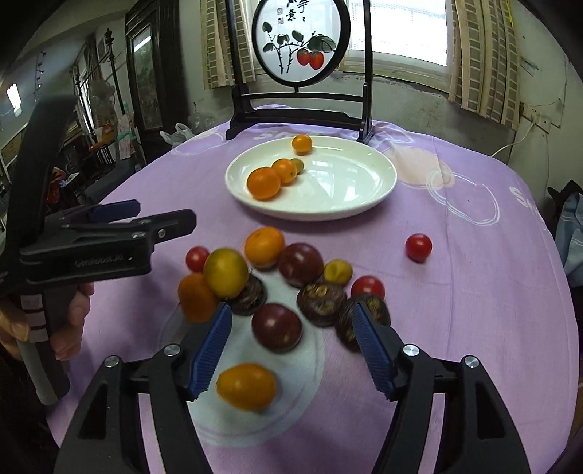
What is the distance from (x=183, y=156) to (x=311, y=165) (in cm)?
30.9

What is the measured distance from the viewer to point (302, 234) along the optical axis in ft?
0.85

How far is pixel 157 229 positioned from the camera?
0.373ft

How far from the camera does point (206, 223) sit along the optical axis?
288 millimetres

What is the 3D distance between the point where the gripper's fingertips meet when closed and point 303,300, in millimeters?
55

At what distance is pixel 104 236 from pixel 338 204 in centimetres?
25.9

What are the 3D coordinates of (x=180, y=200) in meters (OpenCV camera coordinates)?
(-0.185, -0.080, 0.335)

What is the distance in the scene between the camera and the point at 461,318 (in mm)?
166

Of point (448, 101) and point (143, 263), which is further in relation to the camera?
point (448, 101)

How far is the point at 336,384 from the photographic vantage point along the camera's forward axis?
0.15 m

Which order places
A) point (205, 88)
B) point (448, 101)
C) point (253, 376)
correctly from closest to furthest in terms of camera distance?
point (253, 376) < point (448, 101) < point (205, 88)

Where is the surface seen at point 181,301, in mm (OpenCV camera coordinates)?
(-96, 46, 175)

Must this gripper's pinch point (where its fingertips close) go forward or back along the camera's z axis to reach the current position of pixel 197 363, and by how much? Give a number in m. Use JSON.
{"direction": "back", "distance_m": 0.060}

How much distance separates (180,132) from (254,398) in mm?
1345

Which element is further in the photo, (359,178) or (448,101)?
(448,101)

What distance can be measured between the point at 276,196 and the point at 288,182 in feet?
0.11

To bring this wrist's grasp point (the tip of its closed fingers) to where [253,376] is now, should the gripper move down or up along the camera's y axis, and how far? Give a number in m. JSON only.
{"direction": "down", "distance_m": 0.047}

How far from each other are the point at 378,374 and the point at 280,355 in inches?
4.32

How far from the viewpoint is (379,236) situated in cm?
25.0

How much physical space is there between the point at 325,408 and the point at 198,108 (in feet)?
5.84

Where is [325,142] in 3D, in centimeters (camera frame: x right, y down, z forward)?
(6.4, -20.5, 39.5)

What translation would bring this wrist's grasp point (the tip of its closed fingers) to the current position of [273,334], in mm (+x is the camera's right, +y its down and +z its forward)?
(-14, 25, 24)

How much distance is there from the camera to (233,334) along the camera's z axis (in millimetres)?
183

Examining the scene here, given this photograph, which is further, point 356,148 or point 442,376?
point 356,148

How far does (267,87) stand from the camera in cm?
101.8

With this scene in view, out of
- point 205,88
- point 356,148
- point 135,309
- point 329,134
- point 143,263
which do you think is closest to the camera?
point 143,263

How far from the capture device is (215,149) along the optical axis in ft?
1.53
